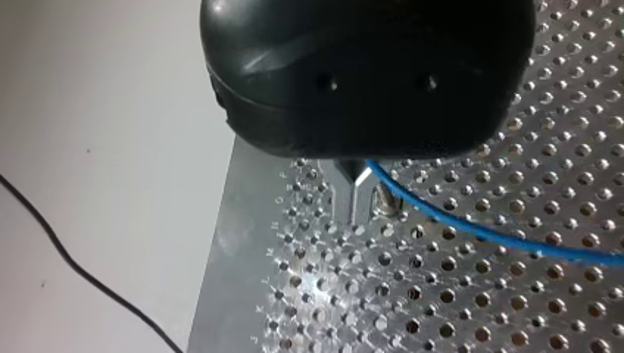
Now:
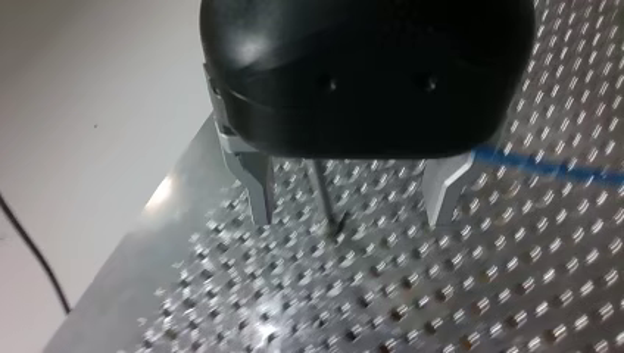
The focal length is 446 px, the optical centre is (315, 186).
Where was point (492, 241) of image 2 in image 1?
[547, 176]
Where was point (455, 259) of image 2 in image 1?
[518, 203]
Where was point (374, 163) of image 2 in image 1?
hidden
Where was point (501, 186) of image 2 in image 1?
[539, 120]
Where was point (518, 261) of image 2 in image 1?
[577, 187]
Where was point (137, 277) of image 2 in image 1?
[233, 302]
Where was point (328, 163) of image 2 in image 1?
hidden
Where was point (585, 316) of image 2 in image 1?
out of view
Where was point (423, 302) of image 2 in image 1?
[501, 250]
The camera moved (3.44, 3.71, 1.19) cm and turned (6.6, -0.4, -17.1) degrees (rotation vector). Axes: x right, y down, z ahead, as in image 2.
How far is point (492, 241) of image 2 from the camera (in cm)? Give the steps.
In image 1: (547, 176)
Lens distortion: small
With the camera's turn undone = (547, 176) rotated by (-6.6, 0.4, 17.1) degrees = (539, 297)
Disparity in y = 297 - 241 = 56 px
Pixels from centre = 297 - 186 = 111 px
Depth = (focal length * move down - pixels from centre * move ahead) / disparity = (446 * 3.71 - 111 * 1.19) / 56 = (1654.66 - 132.09) / 56 = 1522.57 / 56 = 27.2 cm
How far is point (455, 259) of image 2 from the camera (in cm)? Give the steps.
In image 1: (518, 203)
Lens distortion: small
With the camera's turn undone = (518, 203) rotated by (-6.6, 0.4, 17.1) degrees = (504, 315)
Disparity in y = 315 - 259 = 56 px
Pixels from centre = 315 - 186 = 129 px
Depth = (focal length * move down - pixels from centre * move ahead) / disparity = (446 * 3.71 - 129 * 1.19) / 56 = (1654.66 - 153.51) / 56 = 1501.15 / 56 = 26.8 cm
